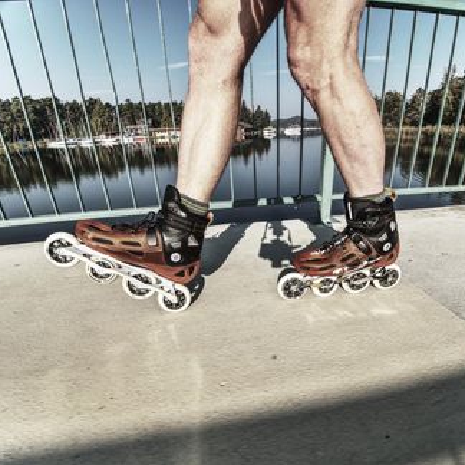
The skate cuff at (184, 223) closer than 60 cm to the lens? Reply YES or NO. NO
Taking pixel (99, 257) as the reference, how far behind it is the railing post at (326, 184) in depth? 49.0 cm
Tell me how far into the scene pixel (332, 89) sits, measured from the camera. 82.9 cm
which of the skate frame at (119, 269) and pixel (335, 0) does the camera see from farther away the skate frame at (119, 269)
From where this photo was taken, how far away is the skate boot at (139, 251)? 87.0 cm
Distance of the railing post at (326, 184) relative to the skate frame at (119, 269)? 76.1 cm
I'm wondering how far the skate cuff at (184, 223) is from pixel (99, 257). 20.4 cm
